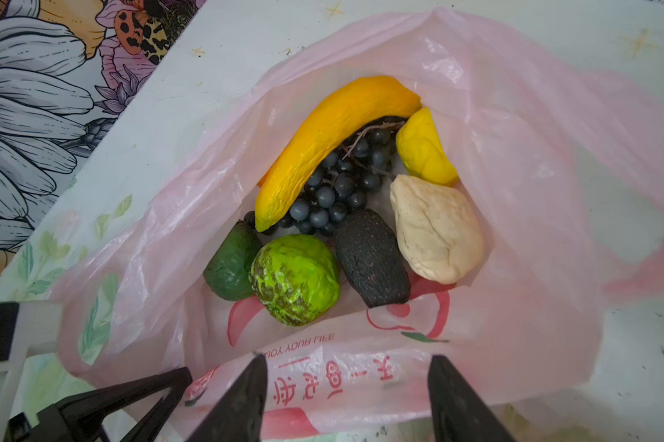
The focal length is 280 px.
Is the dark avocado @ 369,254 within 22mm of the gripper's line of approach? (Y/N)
N
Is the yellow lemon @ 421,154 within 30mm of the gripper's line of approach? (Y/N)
N
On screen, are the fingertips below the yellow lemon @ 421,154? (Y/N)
Y.
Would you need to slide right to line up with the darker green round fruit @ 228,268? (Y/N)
N
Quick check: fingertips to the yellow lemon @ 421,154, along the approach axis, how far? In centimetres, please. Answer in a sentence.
Projected onto the approach axis, the distance from the fingertips to the yellow lemon @ 421,154 comes to 15.5cm.
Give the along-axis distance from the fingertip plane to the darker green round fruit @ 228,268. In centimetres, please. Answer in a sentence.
Moving straight along its axis, the tool tip reaches the level of the darker green round fruit @ 228,268 after 13.2cm.
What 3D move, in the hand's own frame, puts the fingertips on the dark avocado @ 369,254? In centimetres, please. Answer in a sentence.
Measured from the fingertips in the gripper's own frame, the dark avocado @ 369,254 lies 1.4cm right, 4.2cm down and 12.2cm forward.
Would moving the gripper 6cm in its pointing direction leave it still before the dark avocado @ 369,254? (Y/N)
Y
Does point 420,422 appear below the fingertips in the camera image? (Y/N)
Y.
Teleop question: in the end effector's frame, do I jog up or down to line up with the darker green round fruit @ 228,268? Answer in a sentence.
In the tool frame, pointing straight at the darker green round fruit @ 228,268 requires the gripper to move down.
